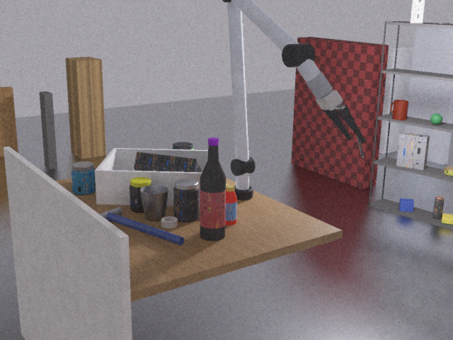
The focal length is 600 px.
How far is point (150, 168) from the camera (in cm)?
209.5
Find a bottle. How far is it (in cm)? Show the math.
Position in the image: (212, 196)
Edge pixels: (212, 137), (212, 241)
Size in pixels = 241 - 137 = 104 px
Actual size ≈ 30.7 cm
Distance from the camera = focal length · actual size / size in pixels = 600 · 30.7 / 104 = 177.1 cm
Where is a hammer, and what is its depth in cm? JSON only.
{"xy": [141, 227], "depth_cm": 181.1}
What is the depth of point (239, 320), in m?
2.500
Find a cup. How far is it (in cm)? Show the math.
Position in the image: (154, 202)
Edge pixels: (142, 203), (166, 203)
Size in pixels = 166 - 142 = 24 px
Actual size ≈ 7.5 cm
Distance from the camera = focal length · actual size / size in pixels = 600 · 7.5 / 24 = 187.5 cm
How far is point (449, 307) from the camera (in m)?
2.629
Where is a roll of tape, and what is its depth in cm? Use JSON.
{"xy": [169, 222], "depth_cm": 185.6}
